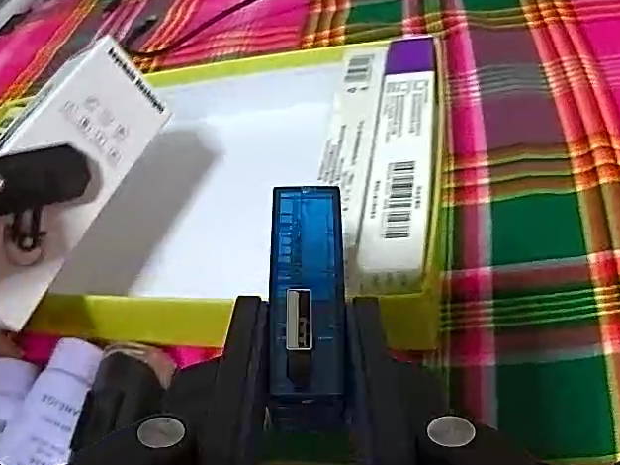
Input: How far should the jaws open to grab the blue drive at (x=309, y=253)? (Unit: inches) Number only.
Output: 0.6
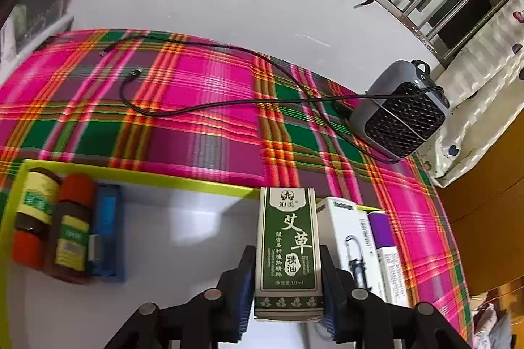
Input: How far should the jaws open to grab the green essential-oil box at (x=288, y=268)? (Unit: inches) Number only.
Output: 1.2
